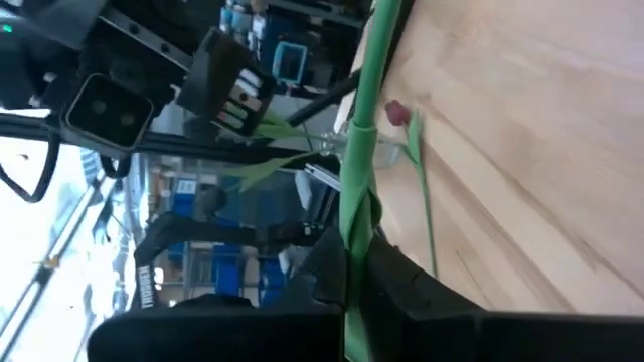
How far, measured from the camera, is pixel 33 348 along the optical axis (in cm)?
270.8

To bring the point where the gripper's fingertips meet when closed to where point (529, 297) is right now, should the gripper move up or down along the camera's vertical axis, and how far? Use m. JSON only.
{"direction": "down", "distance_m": 0.091}

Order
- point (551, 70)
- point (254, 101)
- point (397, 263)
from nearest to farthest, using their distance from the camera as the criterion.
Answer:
point (397, 263) < point (254, 101) < point (551, 70)

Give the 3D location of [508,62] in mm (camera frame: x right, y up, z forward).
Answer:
(204, 132, 354)

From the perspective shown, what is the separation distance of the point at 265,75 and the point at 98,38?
11.0 cm

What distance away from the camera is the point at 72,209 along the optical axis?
3445mm

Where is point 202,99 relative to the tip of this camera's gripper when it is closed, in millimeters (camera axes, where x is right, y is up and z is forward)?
(-92, 75, 110)

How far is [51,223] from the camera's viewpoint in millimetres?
3213

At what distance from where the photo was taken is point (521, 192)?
32.7 centimetres

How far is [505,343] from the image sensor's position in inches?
1.39

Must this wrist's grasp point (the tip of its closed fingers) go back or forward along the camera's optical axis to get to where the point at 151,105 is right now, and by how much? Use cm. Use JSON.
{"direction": "forward", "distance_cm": 12.5}

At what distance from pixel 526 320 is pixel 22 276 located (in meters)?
3.92

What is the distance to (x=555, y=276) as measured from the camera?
286 millimetres

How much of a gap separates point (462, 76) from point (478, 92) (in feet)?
0.13

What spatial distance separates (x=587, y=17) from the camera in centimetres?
28.0

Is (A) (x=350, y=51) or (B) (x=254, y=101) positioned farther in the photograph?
(A) (x=350, y=51)

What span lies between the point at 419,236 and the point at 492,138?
0.18m

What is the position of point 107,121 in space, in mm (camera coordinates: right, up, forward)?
(-148, 42, 220)

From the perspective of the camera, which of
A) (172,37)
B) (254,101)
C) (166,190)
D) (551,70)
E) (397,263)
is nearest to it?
(397,263)

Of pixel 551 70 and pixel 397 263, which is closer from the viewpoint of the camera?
pixel 397 263

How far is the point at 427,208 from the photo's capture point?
0.47m

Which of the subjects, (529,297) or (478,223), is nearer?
(529,297)

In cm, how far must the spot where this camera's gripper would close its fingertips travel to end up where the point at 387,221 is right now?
48.1

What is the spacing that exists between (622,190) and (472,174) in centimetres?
15.5

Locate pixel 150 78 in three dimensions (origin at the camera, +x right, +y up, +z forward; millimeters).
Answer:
(-121, 73, 226)

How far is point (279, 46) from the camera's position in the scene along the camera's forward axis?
251.6cm

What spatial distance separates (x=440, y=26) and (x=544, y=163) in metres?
0.28
